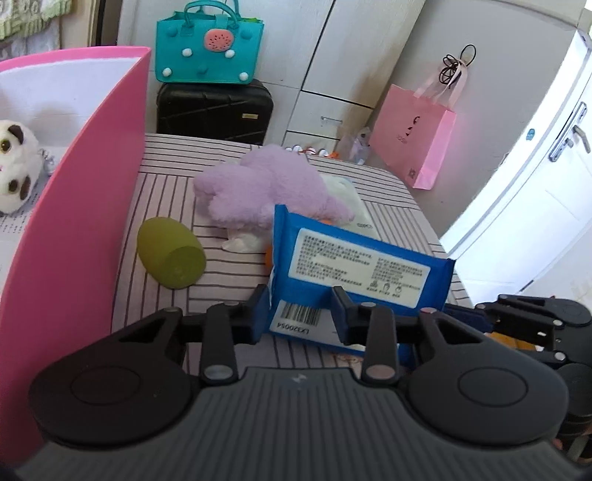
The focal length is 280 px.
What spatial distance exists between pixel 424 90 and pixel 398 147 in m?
0.216

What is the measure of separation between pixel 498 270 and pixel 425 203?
50.8 centimetres

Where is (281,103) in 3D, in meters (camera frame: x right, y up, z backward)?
(-0.063, 0.478, -0.977)

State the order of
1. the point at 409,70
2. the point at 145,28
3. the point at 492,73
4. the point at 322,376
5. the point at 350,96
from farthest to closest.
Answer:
1. the point at 350,96
2. the point at 409,70
3. the point at 145,28
4. the point at 492,73
5. the point at 322,376

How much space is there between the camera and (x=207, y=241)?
0.202 meters

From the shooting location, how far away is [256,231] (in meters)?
0.197

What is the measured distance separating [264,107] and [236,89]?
0.101 metres

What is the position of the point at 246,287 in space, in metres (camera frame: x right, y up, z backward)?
(-0.036, -0.041, -0.187)

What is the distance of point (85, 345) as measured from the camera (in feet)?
0.281

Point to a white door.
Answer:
(558, 191)

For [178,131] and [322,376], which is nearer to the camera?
[322,376]

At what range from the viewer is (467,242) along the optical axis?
2.433 ft

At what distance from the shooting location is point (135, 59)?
0.553 feet

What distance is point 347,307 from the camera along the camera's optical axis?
111 millimetres

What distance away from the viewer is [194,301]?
0.167 metres

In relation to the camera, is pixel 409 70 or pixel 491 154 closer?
pixel 491 154

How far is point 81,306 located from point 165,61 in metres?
0.752

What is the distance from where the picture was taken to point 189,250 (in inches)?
6.08
